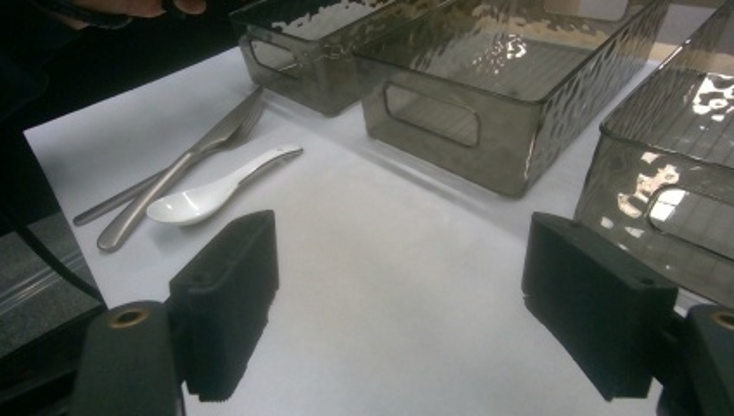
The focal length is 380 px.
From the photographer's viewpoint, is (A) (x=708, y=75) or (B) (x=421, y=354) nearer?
(B) (x=421, y=354)

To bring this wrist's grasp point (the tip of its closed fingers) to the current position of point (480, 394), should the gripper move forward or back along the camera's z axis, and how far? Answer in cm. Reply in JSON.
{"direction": "forward", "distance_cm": 6.4}

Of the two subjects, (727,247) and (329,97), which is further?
(329,97)

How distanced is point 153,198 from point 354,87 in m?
0.209

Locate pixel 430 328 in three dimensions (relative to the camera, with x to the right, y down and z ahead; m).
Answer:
(0.034, 0.065, 0.204)

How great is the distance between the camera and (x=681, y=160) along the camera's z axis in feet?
0.535

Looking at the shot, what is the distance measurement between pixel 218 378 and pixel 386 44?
0.300m

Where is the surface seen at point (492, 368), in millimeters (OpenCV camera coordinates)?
(62, 79, 185)

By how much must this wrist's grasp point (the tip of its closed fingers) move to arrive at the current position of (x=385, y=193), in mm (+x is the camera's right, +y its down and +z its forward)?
(5, -17, 172)

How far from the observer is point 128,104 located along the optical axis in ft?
1.480

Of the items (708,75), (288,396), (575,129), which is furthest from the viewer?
(708,75)

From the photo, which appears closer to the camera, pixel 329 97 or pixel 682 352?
pixel 682 352

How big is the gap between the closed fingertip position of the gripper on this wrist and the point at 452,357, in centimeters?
11.0

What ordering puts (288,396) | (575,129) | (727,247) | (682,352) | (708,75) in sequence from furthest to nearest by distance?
(708,75) → (575,129) → (727,247) → (288,396) → (682,352)

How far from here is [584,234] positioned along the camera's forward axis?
8.6cm

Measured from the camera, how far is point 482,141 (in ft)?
0.813

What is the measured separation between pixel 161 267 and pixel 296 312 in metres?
0.111

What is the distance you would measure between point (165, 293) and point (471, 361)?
0.632 ft

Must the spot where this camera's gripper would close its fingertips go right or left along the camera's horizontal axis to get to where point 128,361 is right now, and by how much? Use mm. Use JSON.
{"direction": "left", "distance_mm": 43}

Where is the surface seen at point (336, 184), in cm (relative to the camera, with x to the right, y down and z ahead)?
(-2.4, -1.8, 29.9)

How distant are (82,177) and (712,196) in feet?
1.518

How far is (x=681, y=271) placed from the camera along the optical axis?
193mm

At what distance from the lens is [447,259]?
23.5 centimetres

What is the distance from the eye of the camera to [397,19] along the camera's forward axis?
1.223 feet

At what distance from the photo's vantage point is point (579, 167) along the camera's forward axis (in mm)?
278

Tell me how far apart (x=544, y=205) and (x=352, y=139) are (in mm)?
170

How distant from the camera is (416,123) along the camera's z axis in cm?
28.9
